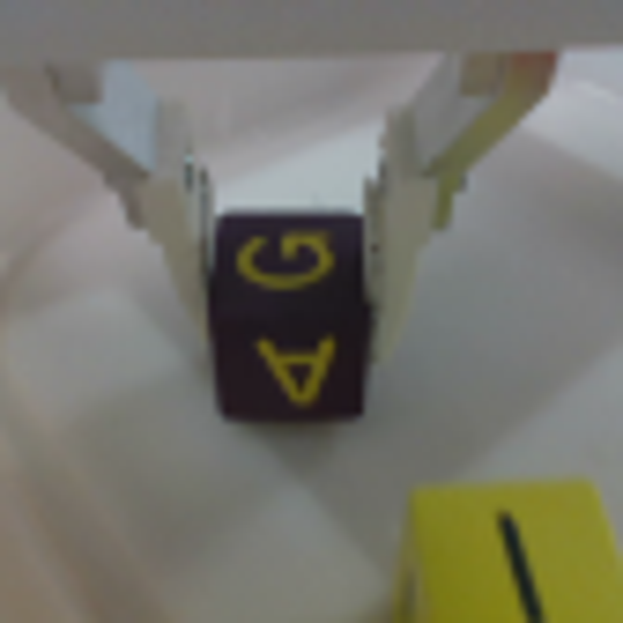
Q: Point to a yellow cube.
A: (515, 559)
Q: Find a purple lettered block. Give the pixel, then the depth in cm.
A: (292, 315), 16.5 centimeters
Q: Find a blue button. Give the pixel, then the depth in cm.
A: no blue button in view
